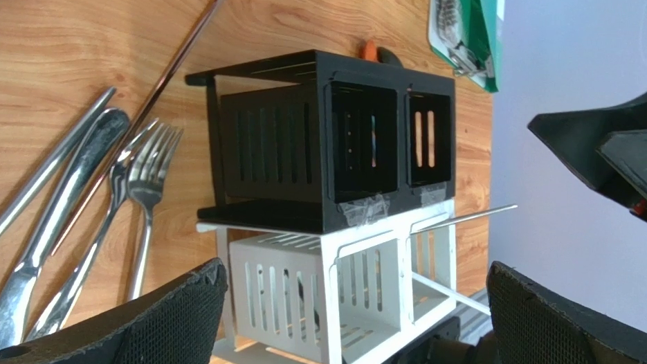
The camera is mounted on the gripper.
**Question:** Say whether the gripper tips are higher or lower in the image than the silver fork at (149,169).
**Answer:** Lower

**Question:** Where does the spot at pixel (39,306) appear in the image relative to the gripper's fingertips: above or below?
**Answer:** Below

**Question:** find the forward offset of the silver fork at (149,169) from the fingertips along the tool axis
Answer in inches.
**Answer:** 5.4 in

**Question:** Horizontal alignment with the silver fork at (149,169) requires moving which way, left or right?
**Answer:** Left

